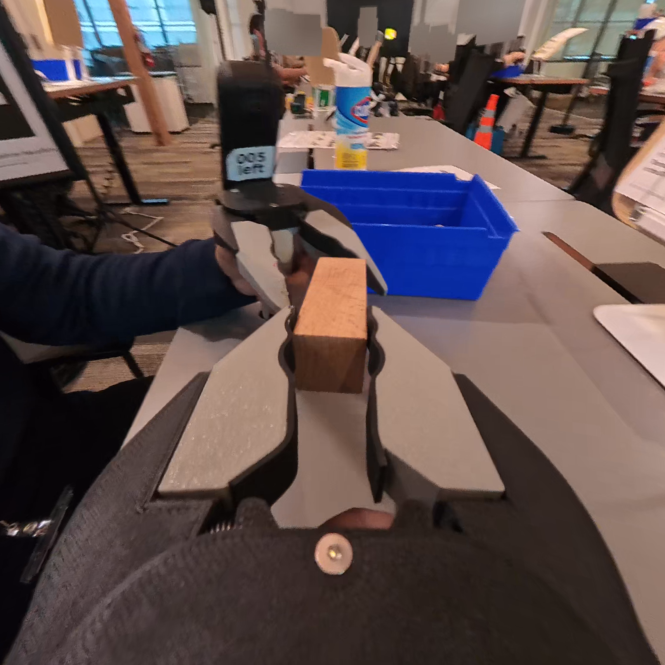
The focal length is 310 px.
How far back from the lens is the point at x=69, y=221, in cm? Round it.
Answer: 244
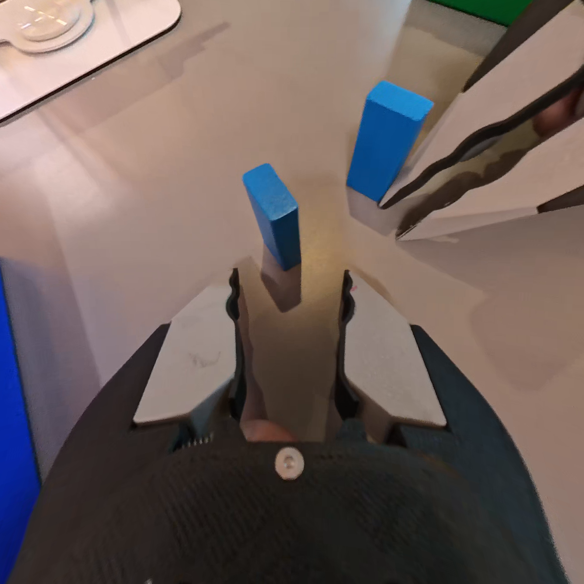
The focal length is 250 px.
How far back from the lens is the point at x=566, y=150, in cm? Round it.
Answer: 10
